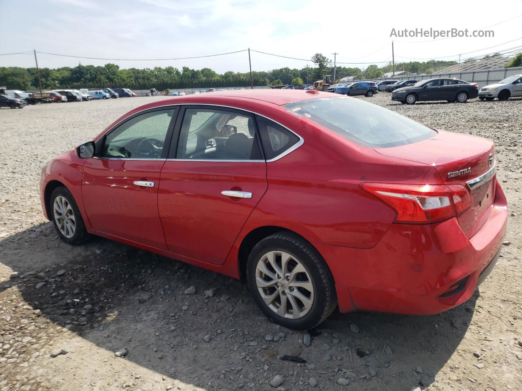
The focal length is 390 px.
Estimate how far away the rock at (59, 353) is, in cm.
286.1
